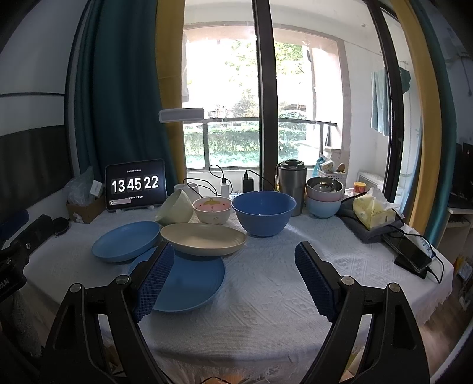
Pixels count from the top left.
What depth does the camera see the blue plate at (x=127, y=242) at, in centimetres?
40.4
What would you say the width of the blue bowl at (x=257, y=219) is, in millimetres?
127
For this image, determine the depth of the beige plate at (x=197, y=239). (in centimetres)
43.4
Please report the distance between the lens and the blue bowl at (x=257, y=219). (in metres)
0.392
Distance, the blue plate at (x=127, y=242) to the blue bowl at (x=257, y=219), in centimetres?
33.6
